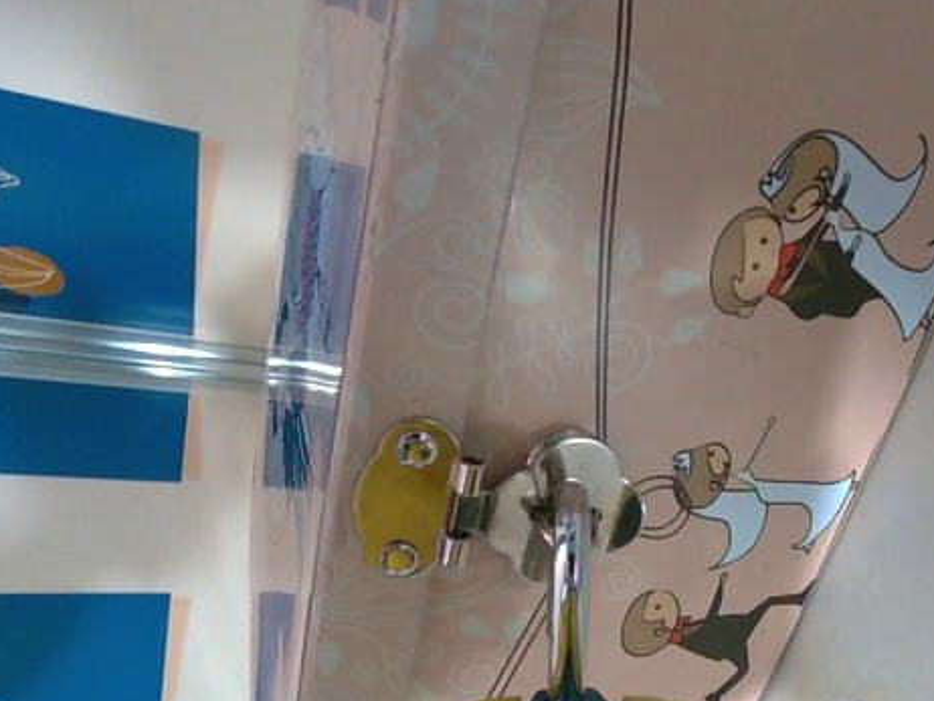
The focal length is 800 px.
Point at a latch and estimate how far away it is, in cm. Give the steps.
Pixel: (425, 504)
Opposite edges: (356, 495), (641, 507)
Apparent size = √((641 - 356)² + (507 - 495)²) = 285 px
Actual size ≈ 3.8 cm
Distance from the camera = focal length × actual size / apparent size = 800 × 3.8 / 285 = 10.7 cm
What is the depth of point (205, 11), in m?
0.486
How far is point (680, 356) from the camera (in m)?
0.104
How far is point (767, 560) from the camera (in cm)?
13.3
